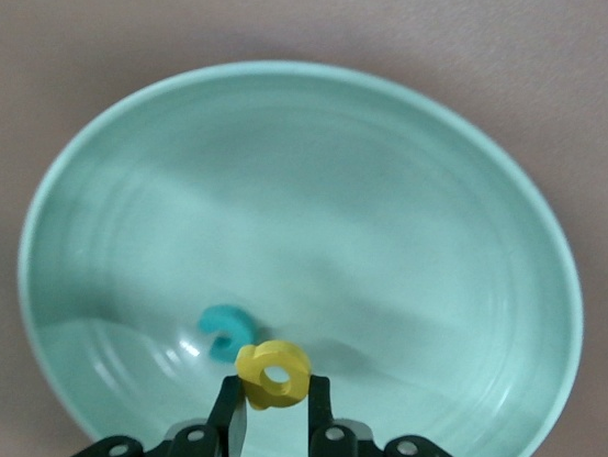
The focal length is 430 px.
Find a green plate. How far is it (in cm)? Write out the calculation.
Pixel: (474, 191)
Opposite edges: (22, 234), (581, 292)
Apparent span = √((581 − 22)² + (292 − 234)²) = 562 px
Actual span ≈ 18.3 cm
Depth = focal length × actual span / apparent span = 430 × 18.3 / 562 = 14.0 cm
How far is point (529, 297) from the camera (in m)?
0.143
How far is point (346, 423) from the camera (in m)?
0.132
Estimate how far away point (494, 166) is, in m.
0.122
